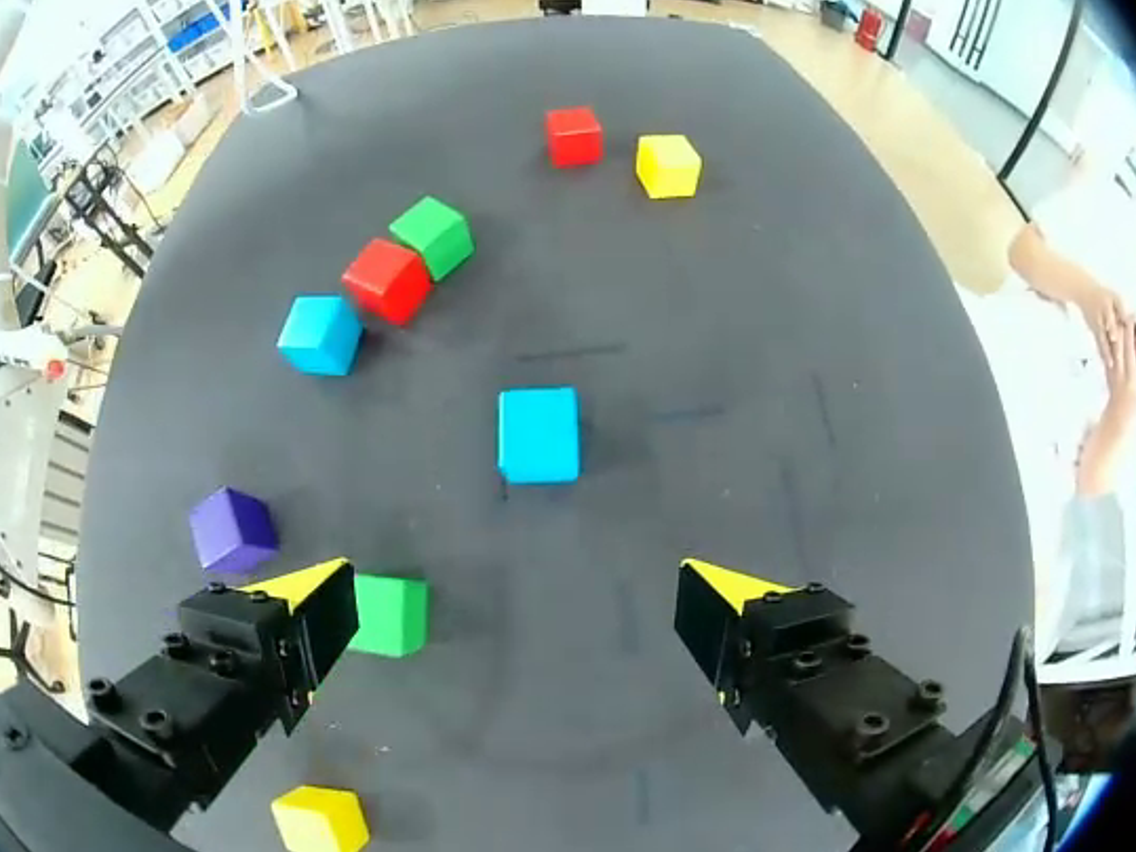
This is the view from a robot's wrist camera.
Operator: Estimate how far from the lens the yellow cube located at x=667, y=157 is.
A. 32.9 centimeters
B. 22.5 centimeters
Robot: B
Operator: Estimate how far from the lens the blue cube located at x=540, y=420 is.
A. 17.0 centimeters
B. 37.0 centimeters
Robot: A
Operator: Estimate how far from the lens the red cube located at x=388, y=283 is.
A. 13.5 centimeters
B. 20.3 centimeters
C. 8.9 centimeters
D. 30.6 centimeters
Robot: B
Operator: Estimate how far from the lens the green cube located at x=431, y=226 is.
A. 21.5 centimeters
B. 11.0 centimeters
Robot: A
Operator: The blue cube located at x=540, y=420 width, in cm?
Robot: 3.0 centimeters
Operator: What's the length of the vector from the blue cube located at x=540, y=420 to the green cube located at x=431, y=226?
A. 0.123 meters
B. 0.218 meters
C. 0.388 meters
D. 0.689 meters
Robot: A
